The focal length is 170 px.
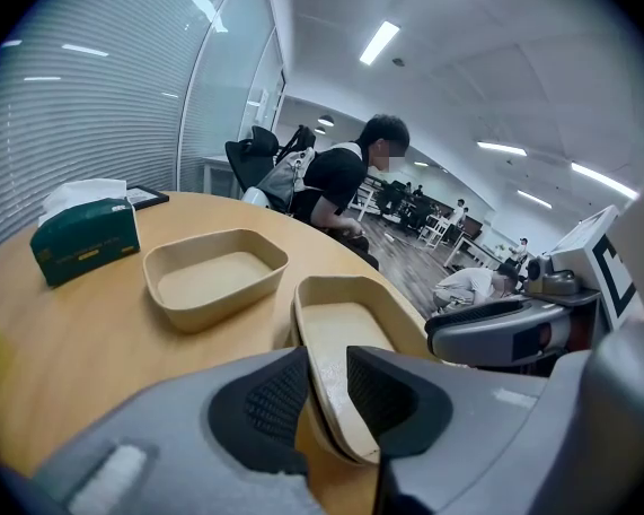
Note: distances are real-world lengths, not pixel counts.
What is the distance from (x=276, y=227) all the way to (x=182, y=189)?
3.611 ft

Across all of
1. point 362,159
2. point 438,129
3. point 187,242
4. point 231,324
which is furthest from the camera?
point 438,129

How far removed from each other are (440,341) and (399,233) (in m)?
4.42

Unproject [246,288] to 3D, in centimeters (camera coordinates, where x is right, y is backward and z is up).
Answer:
(-7.9, -16.7, -3.2)

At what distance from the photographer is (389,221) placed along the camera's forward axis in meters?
4.41

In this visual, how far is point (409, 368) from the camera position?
59 mm

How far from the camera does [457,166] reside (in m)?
3.60

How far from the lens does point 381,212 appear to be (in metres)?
4.15

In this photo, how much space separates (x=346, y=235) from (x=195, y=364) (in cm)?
90.4

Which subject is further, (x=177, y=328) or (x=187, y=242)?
(x=187, y=242)

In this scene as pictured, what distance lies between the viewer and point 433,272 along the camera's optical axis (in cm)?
266.2

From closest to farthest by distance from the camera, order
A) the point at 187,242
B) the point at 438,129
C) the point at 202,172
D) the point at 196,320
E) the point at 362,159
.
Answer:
the point at 196,320, the point at 187,242, the point at 362,159, the point at 202,172, the point at 438,129

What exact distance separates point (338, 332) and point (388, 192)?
435.2cm

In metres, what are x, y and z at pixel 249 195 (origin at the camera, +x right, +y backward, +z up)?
(-0.340, -0.749, 0.292)

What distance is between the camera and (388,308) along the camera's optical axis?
0.534ft

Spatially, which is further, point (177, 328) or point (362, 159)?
point (362, 159)

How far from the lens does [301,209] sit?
0.84 m

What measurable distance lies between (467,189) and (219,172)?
6.13m

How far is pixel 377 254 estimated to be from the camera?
252.3 centimetres

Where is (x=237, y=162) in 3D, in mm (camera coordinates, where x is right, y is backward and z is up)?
(-427, -755, 486)

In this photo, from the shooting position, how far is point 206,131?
3.305 feet

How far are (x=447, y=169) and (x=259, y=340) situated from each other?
5.48 meters

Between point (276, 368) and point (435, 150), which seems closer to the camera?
point (276, 368)
